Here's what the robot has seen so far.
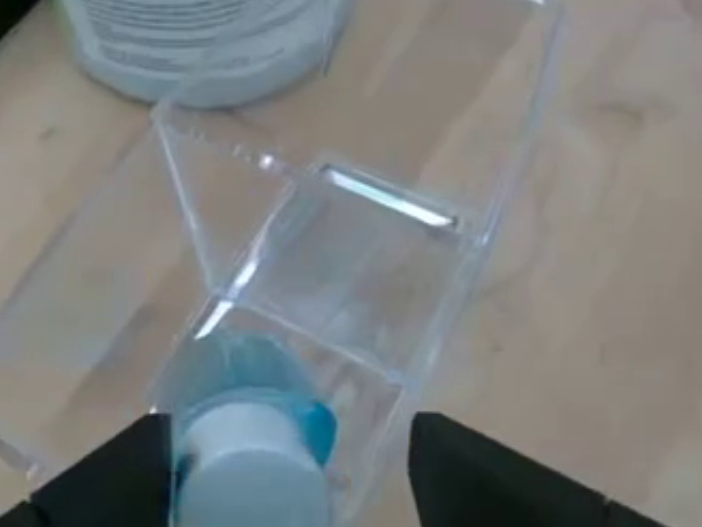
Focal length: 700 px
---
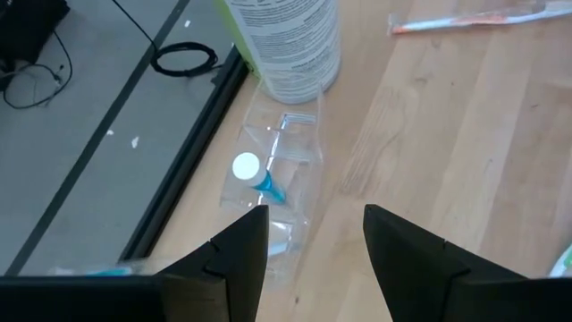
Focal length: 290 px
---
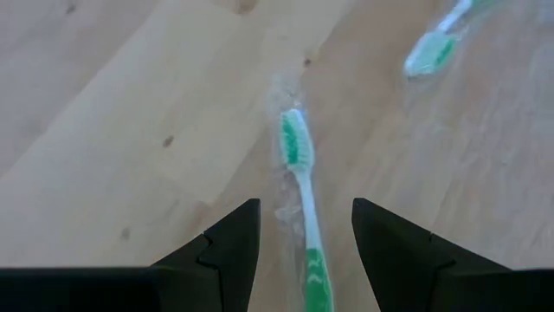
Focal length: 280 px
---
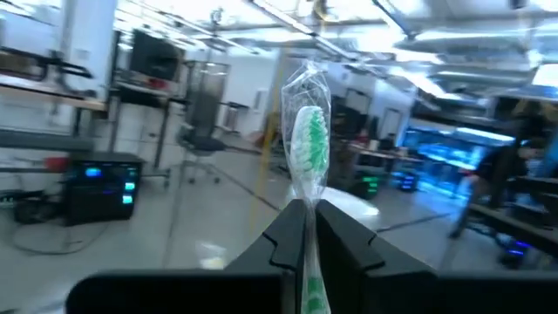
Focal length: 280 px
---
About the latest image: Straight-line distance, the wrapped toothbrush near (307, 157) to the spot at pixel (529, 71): 5566 millimetres.
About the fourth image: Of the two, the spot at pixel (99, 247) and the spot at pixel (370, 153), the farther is the spot at pixel (370, 153).
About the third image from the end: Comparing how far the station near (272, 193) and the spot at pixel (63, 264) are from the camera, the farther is the spot at pixel (63, 264).
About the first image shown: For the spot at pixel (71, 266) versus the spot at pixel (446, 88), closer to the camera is the spot at pixel (71, 266).
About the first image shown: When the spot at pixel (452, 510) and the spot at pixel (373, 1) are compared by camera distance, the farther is the spot at pixel (373, 1).
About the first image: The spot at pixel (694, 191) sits 220 millimetres from the camera.
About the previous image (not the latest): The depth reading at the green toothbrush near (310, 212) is 132 millimetres.
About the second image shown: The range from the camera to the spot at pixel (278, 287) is 283 millimetres.
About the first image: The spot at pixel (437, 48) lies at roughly 242 millimetres from the camera.
